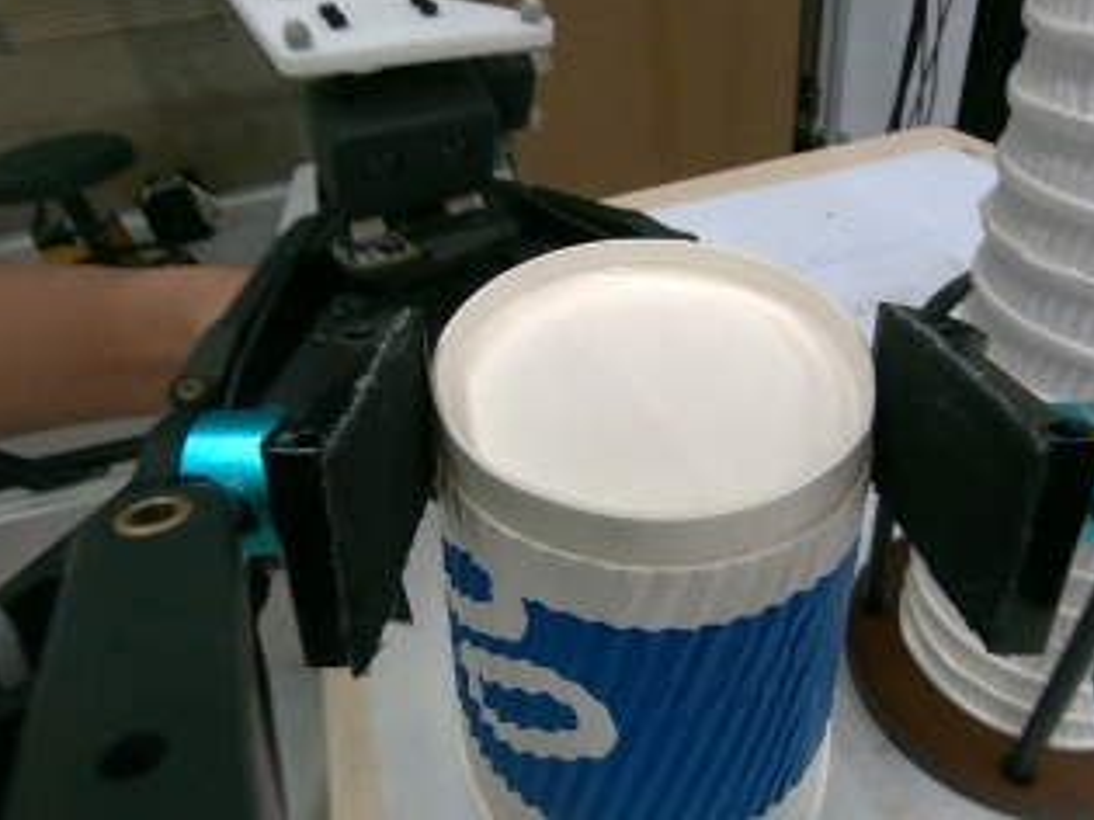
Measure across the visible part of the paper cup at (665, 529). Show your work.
Actual size ≈ 5.0 cm
Edges: (446, 529), (859, 529)
Size in pixels = 859 - 446 = 413 px
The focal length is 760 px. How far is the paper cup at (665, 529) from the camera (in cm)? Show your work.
Distance = focal length × actual size / size in pixels = 760 × 5.0 / 413 = 9.2 cm
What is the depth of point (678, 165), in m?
2.099
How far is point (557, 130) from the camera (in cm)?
197.1
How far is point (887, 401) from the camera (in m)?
0.097
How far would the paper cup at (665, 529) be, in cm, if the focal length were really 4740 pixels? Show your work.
Distance = focal length × actual size / size in pixels = 4740 × 5.0 / 413 = 57.4 cm
